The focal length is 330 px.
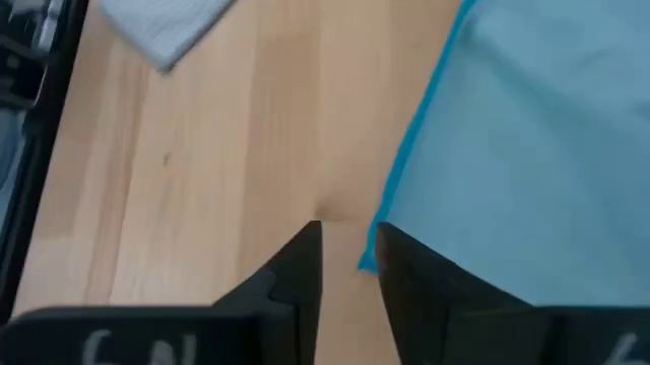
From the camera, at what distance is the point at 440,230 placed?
160 millimetres

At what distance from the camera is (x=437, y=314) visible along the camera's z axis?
0.071 metres

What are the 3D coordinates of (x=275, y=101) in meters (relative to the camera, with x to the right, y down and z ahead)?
(-0.032, -0.053, 0.219)

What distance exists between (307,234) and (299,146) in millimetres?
119

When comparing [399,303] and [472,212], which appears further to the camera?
[472,212]

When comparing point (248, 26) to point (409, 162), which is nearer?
point (409, 162)

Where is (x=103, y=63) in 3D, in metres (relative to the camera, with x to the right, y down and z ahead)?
(-0.197, -0.106, 0.292)

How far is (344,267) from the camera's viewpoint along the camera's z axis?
0.173 metres

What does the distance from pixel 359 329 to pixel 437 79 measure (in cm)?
14.0

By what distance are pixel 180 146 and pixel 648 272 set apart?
262 mm

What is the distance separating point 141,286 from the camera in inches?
8.44

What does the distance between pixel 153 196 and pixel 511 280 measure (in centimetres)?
22.3

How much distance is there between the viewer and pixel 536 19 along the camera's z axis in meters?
0.176

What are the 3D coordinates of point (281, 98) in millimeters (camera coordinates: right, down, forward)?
(-27, -55, 218)

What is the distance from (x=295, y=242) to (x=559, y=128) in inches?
5.90

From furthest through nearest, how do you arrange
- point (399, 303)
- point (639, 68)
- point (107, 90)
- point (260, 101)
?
point (107, 90)
point (260, 101)
point (639, 68)
point (399, 303)

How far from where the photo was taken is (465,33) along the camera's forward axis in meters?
0.186

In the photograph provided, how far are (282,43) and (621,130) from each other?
0.198 meters

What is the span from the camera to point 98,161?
0.261 meters

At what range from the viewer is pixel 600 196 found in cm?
14.4

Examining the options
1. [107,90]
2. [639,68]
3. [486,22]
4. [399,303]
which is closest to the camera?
[399,303]

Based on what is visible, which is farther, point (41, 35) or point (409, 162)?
point (41, 35)

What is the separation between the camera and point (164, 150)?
241 mm
